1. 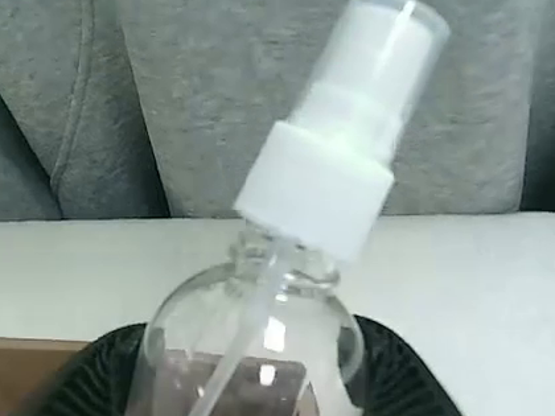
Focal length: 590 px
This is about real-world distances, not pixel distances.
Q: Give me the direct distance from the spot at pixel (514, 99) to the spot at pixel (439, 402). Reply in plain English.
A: Best guess: 16.5 cm.
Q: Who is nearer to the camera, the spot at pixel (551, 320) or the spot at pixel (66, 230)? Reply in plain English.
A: Pretty sure it's the spot at pixel (551, 320).
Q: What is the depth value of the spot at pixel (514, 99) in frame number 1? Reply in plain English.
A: I'd estimate 23.2 cm.
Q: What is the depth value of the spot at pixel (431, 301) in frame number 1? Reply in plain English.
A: 24.4 cm, roughly.
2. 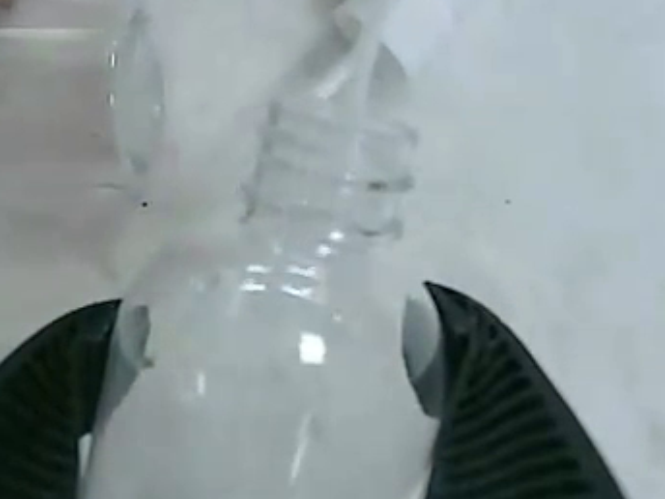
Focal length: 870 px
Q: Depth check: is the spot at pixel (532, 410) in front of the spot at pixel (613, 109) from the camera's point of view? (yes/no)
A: yes
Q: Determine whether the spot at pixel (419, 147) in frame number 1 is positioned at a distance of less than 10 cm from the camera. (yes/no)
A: no
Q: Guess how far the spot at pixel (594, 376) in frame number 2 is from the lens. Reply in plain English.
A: Around 20.0 cm.
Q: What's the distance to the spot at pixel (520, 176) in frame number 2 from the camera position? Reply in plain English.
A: I'd estimate 19.9 cm.
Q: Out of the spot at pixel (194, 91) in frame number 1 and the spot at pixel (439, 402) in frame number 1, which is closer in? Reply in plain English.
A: The closer one is the spot at pixel (439, 402) in frame number 1.
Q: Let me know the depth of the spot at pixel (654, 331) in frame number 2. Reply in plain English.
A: Roughly 19.9 cm.
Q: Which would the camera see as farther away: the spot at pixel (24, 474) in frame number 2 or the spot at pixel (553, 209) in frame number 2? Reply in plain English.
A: The spot at pixel (553, 209) in frame number 2 is the farther one.
